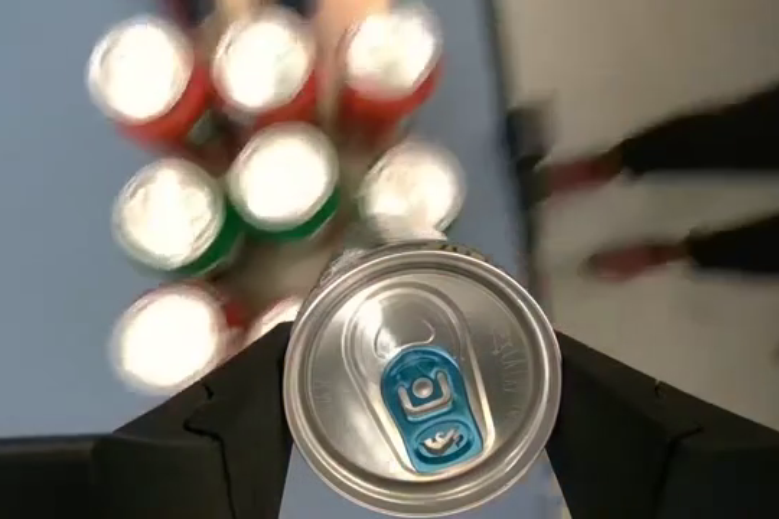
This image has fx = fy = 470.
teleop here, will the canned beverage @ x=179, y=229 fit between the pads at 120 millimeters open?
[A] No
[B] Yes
[B]
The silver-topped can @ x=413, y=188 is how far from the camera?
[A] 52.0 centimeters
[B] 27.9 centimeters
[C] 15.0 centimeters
[B]
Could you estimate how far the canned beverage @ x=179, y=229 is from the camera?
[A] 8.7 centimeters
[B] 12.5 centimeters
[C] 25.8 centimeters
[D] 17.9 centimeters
[C]
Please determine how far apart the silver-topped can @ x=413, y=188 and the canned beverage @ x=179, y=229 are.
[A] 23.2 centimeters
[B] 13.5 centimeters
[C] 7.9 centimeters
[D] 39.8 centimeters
[B]
